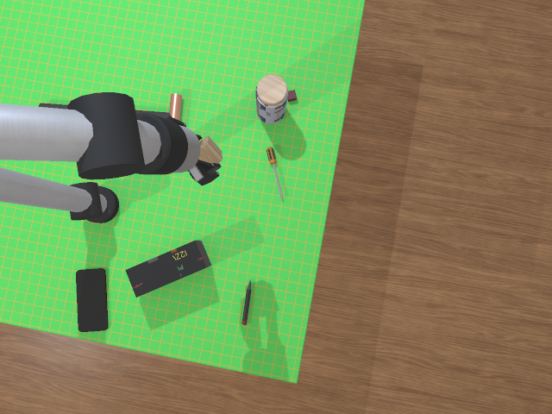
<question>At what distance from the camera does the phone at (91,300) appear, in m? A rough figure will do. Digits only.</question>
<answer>1.01</answer>
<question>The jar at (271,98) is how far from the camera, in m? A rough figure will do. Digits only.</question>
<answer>0.91</answer>
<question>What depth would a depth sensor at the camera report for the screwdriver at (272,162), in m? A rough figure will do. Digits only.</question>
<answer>1.04</answer>
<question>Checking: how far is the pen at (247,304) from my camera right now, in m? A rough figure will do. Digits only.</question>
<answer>1.02</answer>
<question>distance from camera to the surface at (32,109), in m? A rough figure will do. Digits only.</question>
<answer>0.39</answer>
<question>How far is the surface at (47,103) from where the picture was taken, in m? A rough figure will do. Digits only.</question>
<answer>1.03</answer>
